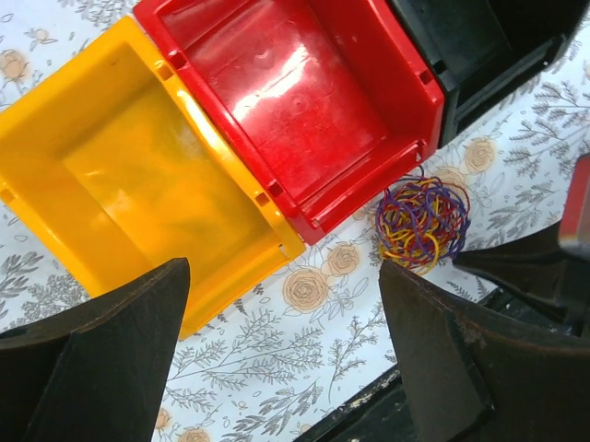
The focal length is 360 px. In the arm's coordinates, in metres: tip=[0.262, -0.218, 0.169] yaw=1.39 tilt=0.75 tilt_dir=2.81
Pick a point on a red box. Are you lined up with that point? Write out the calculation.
Red box: pixel (318, 89)
Going straight down, the gripper lands at: (261, 221)
Gap right in the image: about 0.044 m
Gap up in the image: about 0.104 m
Image right, in the arm's axes = (cos(yaw), sin(yaw)) = (cos(1.39), sin(1.39)) = (0.180, 0.984)
Image up, in the arm's axes = (-sin(yaw), cos(yaw)) = (-0.984, 0.180)
Move = gap right * image right + gap up * image up = 0.044 * (0.180, 0.984) + 0.104 * (-0.984, 0.180) = (-0.094, 0.062) m
New position = tip + move = (0.262, -0.218) + (-0.094, 0.062) = (0.168, -0.156) m
Distance to move = sqrt((-0.094)^2 + 0.062^2) = 0.113 m
Lined up (within 0.02 m)? 0.113 >= 0.02, so no
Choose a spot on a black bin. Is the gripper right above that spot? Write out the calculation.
Black bin: pixel (482, 48)
Going straight down, the gripper lands at: (261, 221)
Gap right in the image: about 0.179 m
Gap up in the image: about 0.140 m
Image right, in the arm's axes = (cos(yaw), sin(yaw)) = (cos(1.39), sin(1.39)) = (0.180, 0.984)
Image up, in the arm's axes = (-sin(yaw), cos(yaw)) = (-0.984, 0.180)
Move = gap right * image right + gap up * image up = 0.179 * (0.180, 0.984) + 0.140 * (-0.984, 0.180) = (-0.106, 0.201) m
New position = tip + move = (0.262, -0.218) + (-0.106, 0.201) = (0.156, -0.017) m
Distance to move = sqrt((-0.106)^2 + 0.201^2) = 0.227 m
Lined up (within 0.02 m)? 0.227 >= 0.02, so no
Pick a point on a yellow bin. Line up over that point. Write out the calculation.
Yellow bin: pixel (120, 174)
Going straight down, the gripper lands at: (261, 221)
Gap right in the image: about -0.108 m
Gap up in the image: about 0.037 m
Image right, in the arm's axes = (cos(yaw), sin(yaw)) = (cos(1.39), sin(1.39)) = (0.180, 0.984)
Image up, in the arm's axes = (-sin(yaw), cos(yaw)) = (-0.984, 0.180)
Move = gap right * image right + gap up * image up = -0.108 * (0.180, 0.984) + 0.037 * (-0.984, 0.180) = (-0.056, -0.100) m
New position = tip + move = (0.262, -0.218) + (-0.056, -0.100) = (0.206, -0.318) m
Distance to move = sqrt((-0.056)^2 + (-0.100)^2) = 0.115 m
Lined up to begin with (within 0.02 m)? 0.115 >= 0.02, so no
